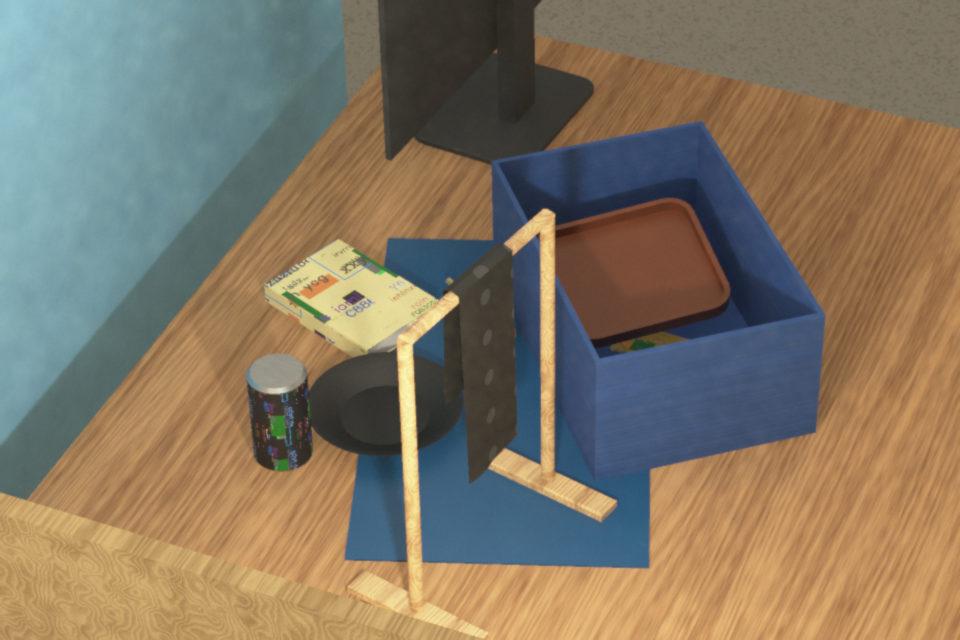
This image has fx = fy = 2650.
the plate at x=371, y=404 observed depth - 9.8 feet.
the monitor at x=491, y=100 observed depth - 11.3 feet.
the spot at pixel x=90, y=167 observed depth - 10.3 feet.
the book at x=348, y=299 observed depth - 10.2 feet.
the can at x=280, y=412 observed depth - 9.4 feet.
the spot at pixel x=480, y=559 observed depth - 9.2 feet.
estimated 3D distance, the spot at pixel x=703, y=87 to the monitor at x=491, y=100 - 0.9 feet.
